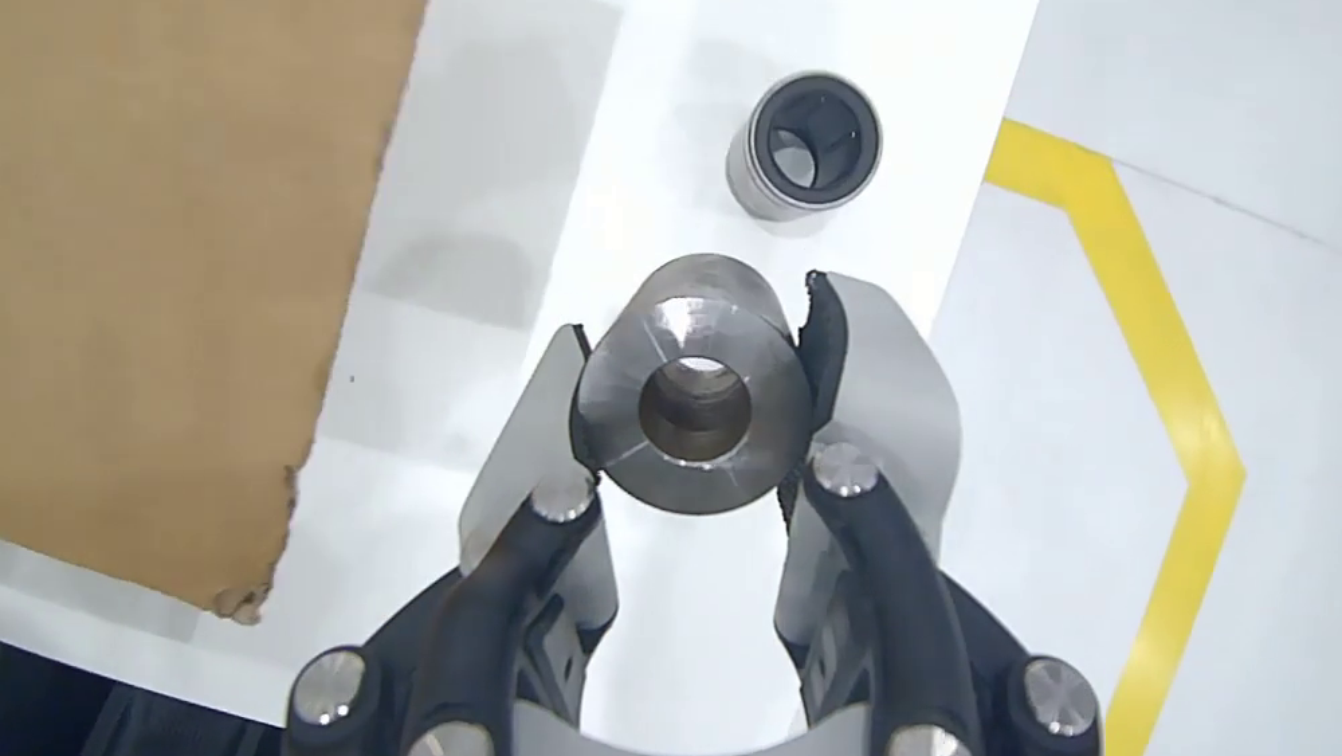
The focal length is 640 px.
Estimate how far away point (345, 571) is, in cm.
31.2
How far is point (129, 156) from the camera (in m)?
0.14
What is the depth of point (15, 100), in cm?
13.4
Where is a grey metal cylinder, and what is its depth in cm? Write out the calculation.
Location: (697, 391)
Edge pixels: (583, 424), (794, 353)
Span in pixels = √((794 − 583)² + (424 − 353)²) = 223 px
Physical span ≈ 3.6 cm
Depth = focal length × physical span / span in pixels = 640 × 3.6 / 223 = 10.3 cm
